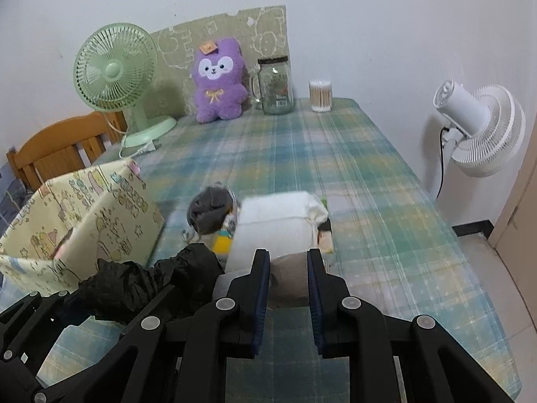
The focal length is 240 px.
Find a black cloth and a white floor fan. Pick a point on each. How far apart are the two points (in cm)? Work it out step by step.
Black cloth: at (210, 206), depth ≈ 24.8 cm
White floor fan: at (485, 134), depth ≈ 46.7 cm
Gap across the image ≈ 62.5 cm
Depth gap = 46.7 - 24.8 = 21.9 cm
Distance = √(gap across the image² + depth gap²) = √(62.5² + 21.9²) = 66.2 cm
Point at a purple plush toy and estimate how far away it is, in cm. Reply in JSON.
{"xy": [217, 73], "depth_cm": 52.7}
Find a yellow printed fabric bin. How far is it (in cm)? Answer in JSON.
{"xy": [127, 222], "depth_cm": 20.5}
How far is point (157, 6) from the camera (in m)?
0.460
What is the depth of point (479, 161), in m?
0.480
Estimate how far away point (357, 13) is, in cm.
50.5
